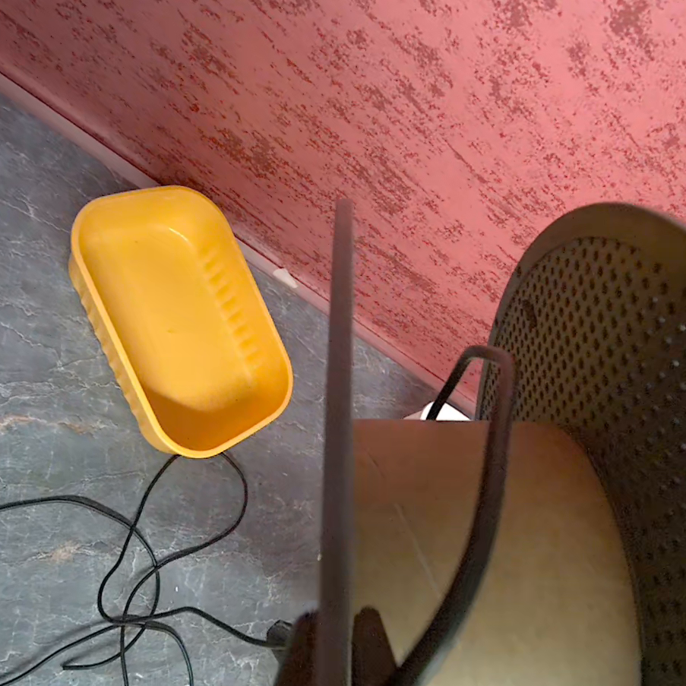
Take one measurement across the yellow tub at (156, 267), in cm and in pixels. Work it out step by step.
True size: about 16.9 cm
Edges: (103, 350), (253, 282)
Size in the image = sqrt((253 - 103)^2 + (350 - 282)^2) = 165 px
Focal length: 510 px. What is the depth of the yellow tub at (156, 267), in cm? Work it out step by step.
Depth = focal length * true size / size in the image = 510 * 16.9 / 165 = 52.2 cm
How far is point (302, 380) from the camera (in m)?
0.645
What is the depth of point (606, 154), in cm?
44.7
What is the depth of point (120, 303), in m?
0.516
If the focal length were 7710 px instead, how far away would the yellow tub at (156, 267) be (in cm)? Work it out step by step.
Depth = focal length * true size / size in the image = 7710 * 16.9 / 165 = 789.7 cm
